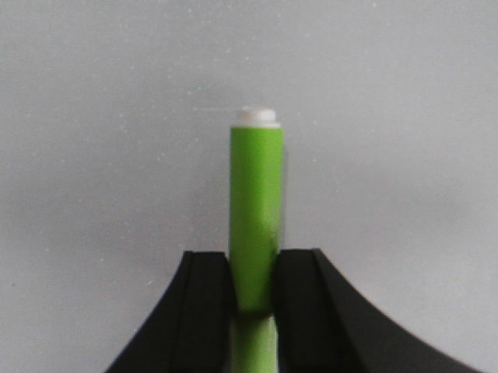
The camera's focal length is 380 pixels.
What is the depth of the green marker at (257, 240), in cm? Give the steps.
True size ~ 1.4 cm
Opposite edges: (228, 240), (280, 241)
Size in pixels = sqrt((280 - 228)**2 + (241 - 240)**2) = 52 px
Depth = focal length * true size / size in pixels = 380 * 1.4 / 52 = 10.2 cm
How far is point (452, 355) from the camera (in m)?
0.130
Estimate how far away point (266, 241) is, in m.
0.103
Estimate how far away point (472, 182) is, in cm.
12.2
